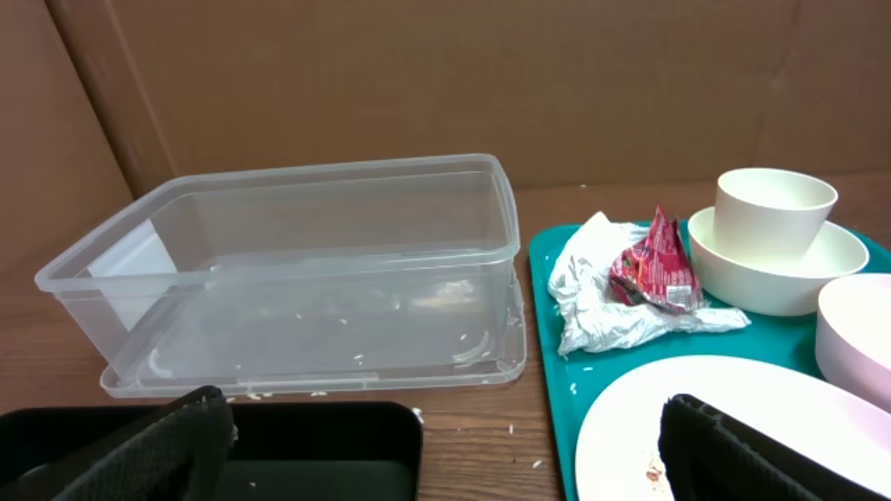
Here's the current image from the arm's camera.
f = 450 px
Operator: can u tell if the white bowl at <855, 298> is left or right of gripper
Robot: right
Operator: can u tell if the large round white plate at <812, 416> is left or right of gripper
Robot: right
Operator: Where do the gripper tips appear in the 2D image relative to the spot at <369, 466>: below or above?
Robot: above
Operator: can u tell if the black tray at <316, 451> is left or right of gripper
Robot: left
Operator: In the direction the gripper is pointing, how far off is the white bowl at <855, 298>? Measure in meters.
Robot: 0.177 m
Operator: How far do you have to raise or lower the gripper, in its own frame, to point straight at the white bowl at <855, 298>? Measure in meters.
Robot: 0.082 m down
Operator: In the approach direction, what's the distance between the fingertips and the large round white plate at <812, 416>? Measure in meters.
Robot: 0.120 m
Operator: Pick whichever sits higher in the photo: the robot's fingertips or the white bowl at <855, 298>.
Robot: the white bowl at <855, 298>
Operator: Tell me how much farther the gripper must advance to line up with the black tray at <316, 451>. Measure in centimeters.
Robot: 12.1 cm
